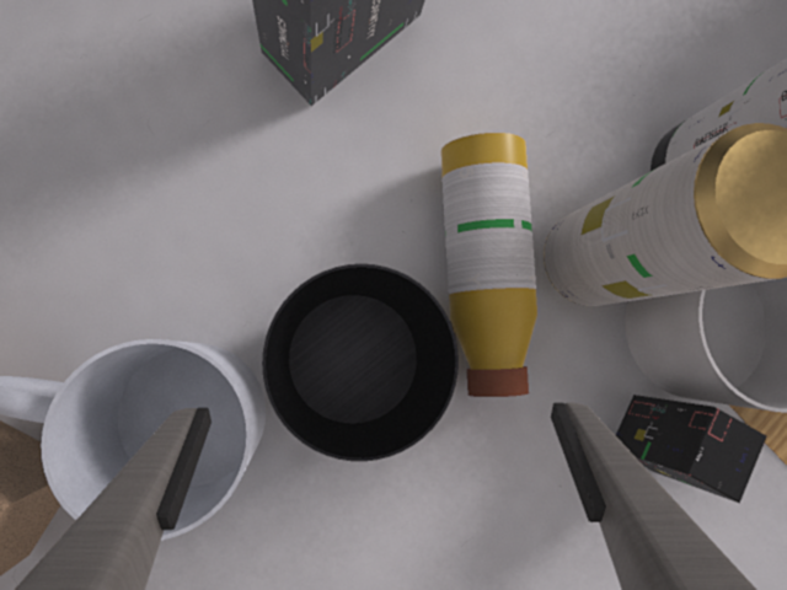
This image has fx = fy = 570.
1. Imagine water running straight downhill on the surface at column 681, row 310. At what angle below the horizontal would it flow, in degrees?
90 degrees
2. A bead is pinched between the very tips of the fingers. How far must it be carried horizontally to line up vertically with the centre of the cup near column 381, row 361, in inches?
0.4 in
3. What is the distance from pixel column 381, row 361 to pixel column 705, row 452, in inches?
6.0 in
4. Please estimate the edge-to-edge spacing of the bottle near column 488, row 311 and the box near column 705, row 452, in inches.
2.5 in
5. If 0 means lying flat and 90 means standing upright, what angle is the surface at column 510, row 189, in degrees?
16 degrees
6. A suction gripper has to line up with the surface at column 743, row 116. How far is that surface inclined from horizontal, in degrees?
90 degrees
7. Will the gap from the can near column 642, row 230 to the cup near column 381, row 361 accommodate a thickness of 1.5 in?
yes
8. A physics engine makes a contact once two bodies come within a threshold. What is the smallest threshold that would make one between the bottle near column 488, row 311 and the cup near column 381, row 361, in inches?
0.6 in
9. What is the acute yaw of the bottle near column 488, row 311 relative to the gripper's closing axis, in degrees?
88 degrees
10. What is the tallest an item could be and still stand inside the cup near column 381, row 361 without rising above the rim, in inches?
2.1 in
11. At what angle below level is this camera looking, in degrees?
81 degrees
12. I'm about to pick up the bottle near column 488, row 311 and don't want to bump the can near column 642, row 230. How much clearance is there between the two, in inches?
0.5 in
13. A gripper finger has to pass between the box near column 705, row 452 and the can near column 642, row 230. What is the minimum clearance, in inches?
2.1 in
